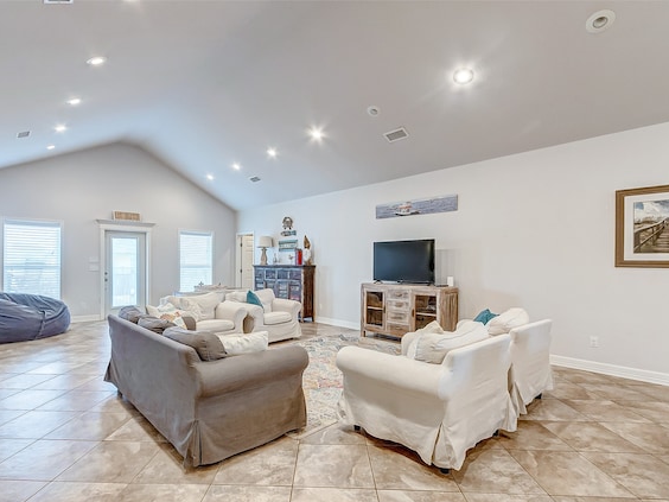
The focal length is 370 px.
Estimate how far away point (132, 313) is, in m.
3.551
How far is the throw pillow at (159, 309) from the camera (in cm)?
479.1
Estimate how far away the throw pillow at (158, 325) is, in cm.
299.9
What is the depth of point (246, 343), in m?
2.667
